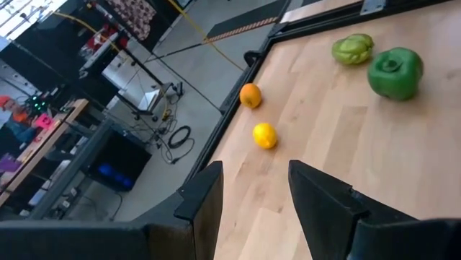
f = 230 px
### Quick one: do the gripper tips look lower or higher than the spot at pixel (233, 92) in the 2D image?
lower

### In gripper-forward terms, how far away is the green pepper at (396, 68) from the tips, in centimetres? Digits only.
29.9

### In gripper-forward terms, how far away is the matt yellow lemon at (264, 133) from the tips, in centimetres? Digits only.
38.3

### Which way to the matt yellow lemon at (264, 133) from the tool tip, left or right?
right

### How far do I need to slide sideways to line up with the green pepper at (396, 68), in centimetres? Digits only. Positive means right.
25.9

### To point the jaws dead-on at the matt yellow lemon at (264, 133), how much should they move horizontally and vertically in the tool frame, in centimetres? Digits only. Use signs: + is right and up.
(5.9, -12.2)

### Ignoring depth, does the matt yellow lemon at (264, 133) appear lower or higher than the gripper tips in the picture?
higher

